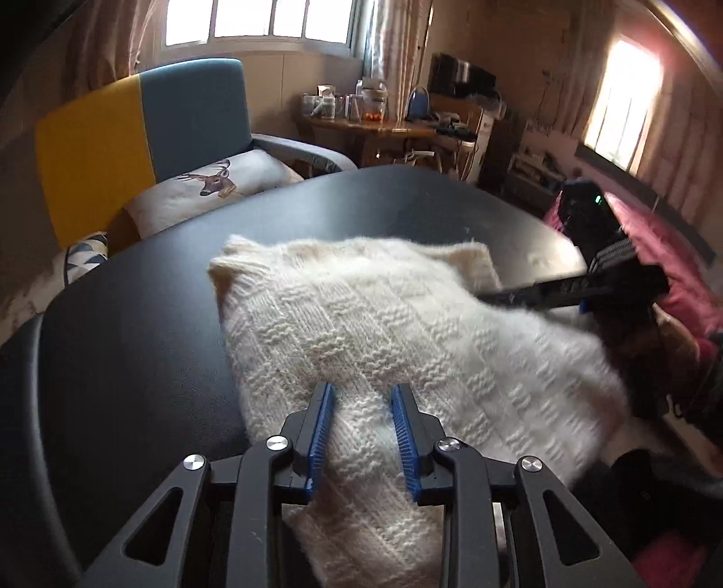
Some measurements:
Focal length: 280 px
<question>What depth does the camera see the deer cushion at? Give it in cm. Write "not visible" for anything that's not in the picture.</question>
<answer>63.4</answer>
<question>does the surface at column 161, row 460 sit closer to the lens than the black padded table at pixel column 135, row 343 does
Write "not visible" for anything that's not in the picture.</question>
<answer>yes</answer>
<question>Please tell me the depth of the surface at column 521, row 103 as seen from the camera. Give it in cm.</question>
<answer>177.5</answer>
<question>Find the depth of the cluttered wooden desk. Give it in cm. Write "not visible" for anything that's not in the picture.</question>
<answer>102.7</answer>
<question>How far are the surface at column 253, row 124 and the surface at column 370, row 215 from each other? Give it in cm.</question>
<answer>110.1</answer>
